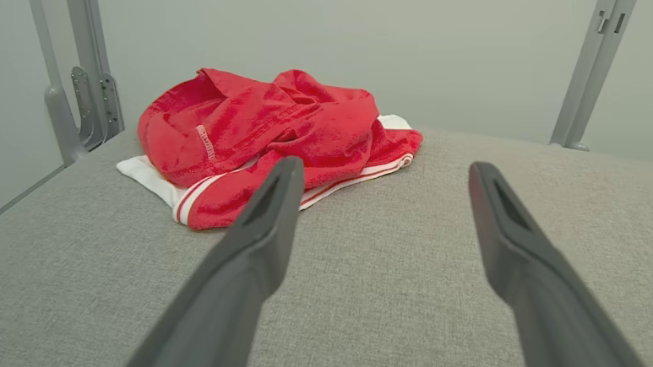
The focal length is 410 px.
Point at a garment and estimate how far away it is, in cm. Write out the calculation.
Position in the image: (227, 121)
Opposite edges: (118, 169), (377, 111)
Size in the image = √((377 − 118)² + (169 − 111)²) = 265 px
True size ≈ 24.1 cm
Distance from the camera = focal length × true size ÷ size in the image = 410 × 24.1 ÷ 265 = 37.3 cm
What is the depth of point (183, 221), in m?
0.305
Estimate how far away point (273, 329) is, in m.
0.243
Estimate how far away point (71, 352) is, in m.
0.222
